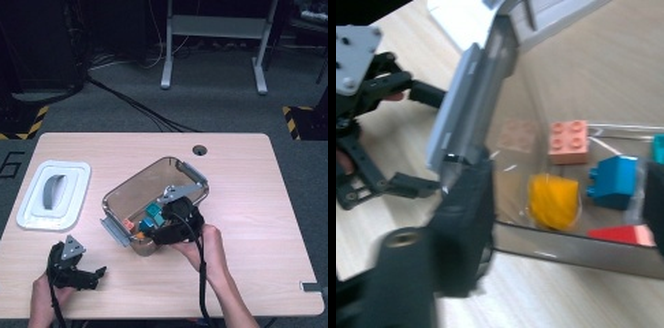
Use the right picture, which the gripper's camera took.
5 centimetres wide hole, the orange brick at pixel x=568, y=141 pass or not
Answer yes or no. Yes
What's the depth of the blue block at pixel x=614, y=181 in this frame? 21.6 centimetres
